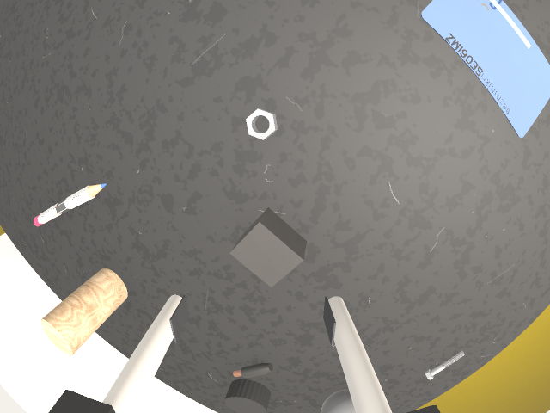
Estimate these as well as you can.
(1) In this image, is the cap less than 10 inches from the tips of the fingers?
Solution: yes
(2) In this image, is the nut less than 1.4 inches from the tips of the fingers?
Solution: no
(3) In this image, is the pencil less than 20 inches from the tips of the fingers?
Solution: yes
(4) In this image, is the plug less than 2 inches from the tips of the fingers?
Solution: no
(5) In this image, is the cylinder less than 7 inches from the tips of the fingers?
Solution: yes
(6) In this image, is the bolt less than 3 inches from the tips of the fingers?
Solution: no
